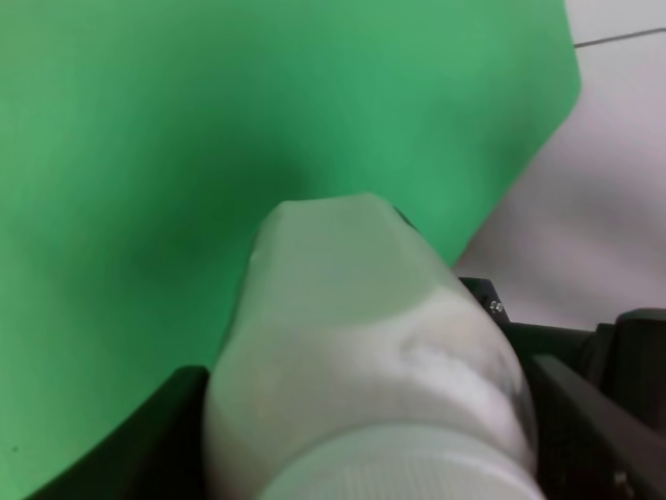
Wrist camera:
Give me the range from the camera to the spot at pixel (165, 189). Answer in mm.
275 millimeters
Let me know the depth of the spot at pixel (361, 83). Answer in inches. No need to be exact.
13 inches
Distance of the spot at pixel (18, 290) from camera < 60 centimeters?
yep
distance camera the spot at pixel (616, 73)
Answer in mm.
440 millimeters
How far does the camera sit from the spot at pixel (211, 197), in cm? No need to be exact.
29 centimeters
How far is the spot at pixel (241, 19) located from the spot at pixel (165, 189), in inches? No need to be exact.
3 inches
